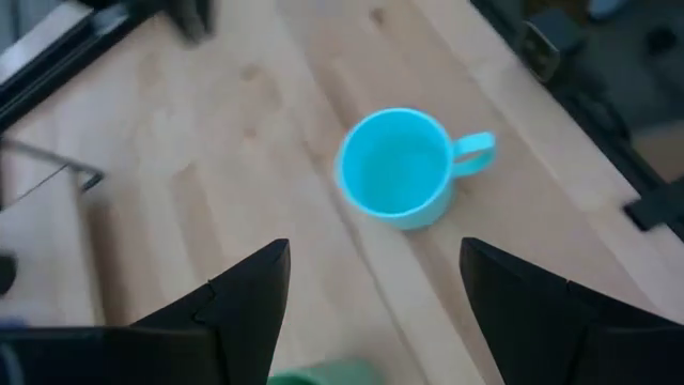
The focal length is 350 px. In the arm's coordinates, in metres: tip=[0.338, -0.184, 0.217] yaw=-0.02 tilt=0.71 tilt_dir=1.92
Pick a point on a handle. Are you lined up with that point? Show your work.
Handle: at (478, 142)
Where the gripper would land if lowered straight down: (430, 288)
Gap right in the image ≈ 0.048 m
Gap up in the image ≈ 0.099 m
Image right, in the arm's axes = (cos(yaw), sin(yaw)) = (cos(-0.02), sin(-0.02)) = (1.000, -0.020)
Image up, in the arm's axes = (-sin(yaw), cos(yaw)) = (0.020, 1.000)
Move = gap right × image right + gap up × image up = 0.048 × (1.000, -0.020) + 0.099 × (0.020, 1.000) = (0.050, 0.098) m
Goal = tip + move = (0.338, -0.184) + (0.050, 0.098) = (0.388, -0.086) m
Length of the move = √(0.050² + 0.098²) = 0.110 m
Lined up (within 0.02 m)? 0.110 ≥ 0.02, so no
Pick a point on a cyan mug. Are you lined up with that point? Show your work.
Cyan mug: at (400, 166)
Where the gripper would land if lowered straight down: (430, 288)
Gap right in the image ≈ -0.018 m
Gap up in the image ≈ 0.113 m
Image right, in the arm's axes = (cos(yaw), sin(yaw)) = (cos(-0.02), sin(-0.02)) = (1.000, -0.020)
Image up, in the arm's axes = (-sin(yaw), cos(yaw)) = (0.020, 1.000)
Move = gap right × image right + gap up × image up = -0.018 × (1.000, -0.020) + 0.113 × (0.020, 1.000) = (-0.016, 0.113) m
Goal = tip + move = (0.338, -0.184) + (-0.016, 0.113) = (0.322, -0.071) m
Length of the move = √((-0.016)² + 0.113²) = 0.114 m
Lined up (within 0.02 m)? 0.114 ≥ 0.02, so no
